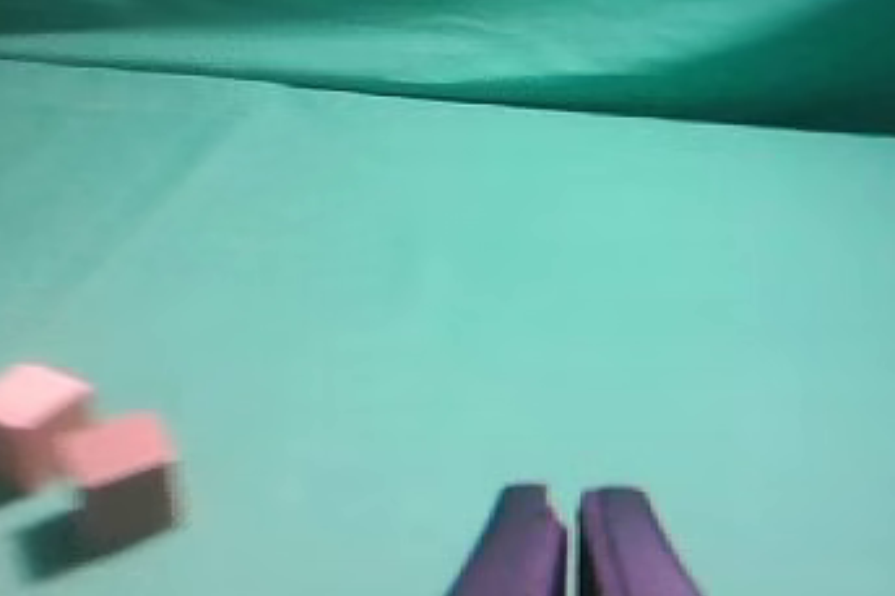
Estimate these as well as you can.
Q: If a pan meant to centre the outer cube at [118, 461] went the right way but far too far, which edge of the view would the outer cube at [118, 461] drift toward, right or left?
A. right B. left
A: A
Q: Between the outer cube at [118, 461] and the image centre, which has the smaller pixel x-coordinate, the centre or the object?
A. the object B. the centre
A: A
